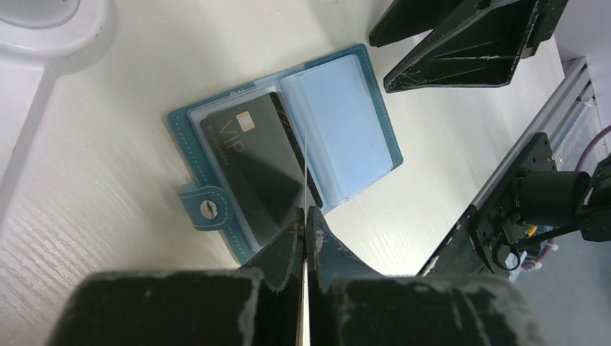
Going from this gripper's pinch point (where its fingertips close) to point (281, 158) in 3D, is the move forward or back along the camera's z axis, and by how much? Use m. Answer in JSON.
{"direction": "forward", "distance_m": 0.053}

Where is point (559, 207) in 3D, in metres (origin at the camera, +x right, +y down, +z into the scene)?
(0.255, 0.035, 0.316)

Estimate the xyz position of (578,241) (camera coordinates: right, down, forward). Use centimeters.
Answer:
(42.2, 10.5, 48.5)

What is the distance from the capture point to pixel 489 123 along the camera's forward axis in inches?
13.78

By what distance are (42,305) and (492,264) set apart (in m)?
0.382

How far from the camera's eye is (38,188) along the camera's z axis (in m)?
0.145

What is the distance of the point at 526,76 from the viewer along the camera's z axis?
15.56 inches

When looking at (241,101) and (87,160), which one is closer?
(87,160)

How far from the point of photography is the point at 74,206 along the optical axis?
15.2 cm

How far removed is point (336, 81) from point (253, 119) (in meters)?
0.071

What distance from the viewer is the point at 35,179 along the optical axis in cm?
14.4

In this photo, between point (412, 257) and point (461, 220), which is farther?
point (461, 220)

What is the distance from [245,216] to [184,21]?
0.119 meters

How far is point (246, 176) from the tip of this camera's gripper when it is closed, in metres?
0.058

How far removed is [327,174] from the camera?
22.1cm

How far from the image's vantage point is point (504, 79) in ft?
0.667

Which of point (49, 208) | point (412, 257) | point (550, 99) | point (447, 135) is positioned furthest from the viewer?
point (550, 99)

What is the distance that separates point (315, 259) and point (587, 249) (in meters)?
0.624

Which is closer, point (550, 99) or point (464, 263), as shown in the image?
point (464, 263)

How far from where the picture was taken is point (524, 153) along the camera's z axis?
380 millimetres

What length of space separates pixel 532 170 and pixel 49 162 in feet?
1.525

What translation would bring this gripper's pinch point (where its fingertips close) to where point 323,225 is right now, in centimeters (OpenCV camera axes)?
(0.7, 0.0, -3.3)

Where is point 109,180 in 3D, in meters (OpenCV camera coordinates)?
(-0.104, 0.003, 0.160)

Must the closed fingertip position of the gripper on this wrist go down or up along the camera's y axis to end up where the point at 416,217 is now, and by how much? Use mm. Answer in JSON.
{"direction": "down", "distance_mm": 21}

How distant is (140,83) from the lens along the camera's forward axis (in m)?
0.167

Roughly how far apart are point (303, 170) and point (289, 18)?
4.15 inches

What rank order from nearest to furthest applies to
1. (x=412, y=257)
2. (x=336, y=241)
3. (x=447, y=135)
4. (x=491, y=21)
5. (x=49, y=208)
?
1. (x=336, y=241)
2. (x=49, y=208)
3. (x=491, y=21)
4. (x=412, y=257)
5. (x=447, y=135)
